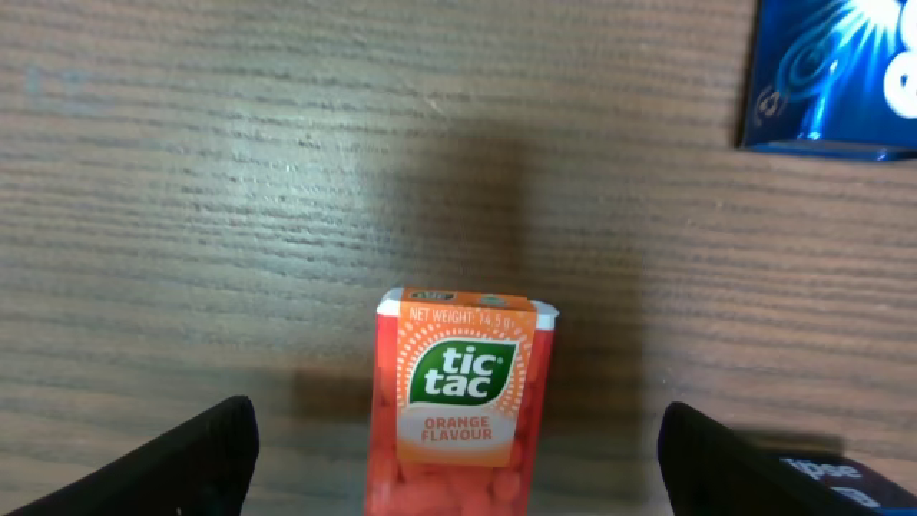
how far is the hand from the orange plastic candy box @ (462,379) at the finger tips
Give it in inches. 0.6 inches.
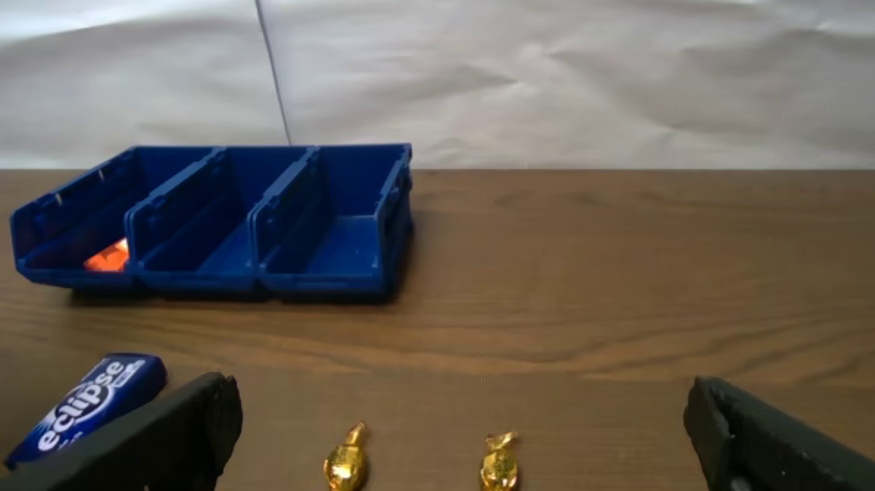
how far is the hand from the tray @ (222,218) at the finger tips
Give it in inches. 17.6 inches.
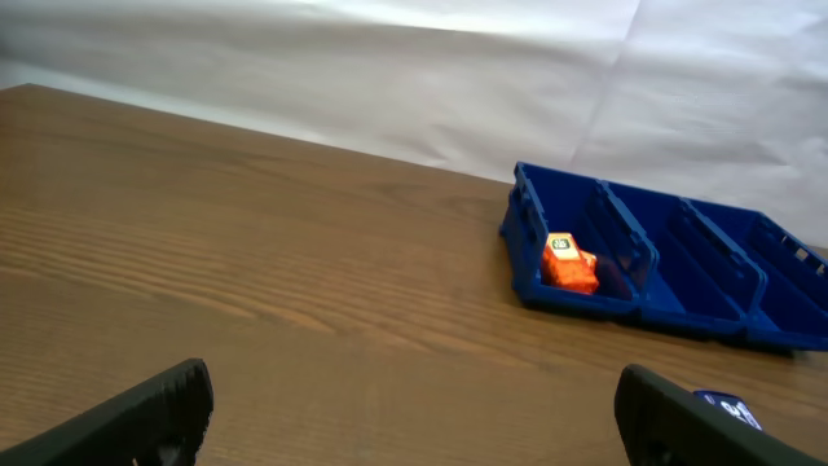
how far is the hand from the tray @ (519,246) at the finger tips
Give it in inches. 13.1 inches.
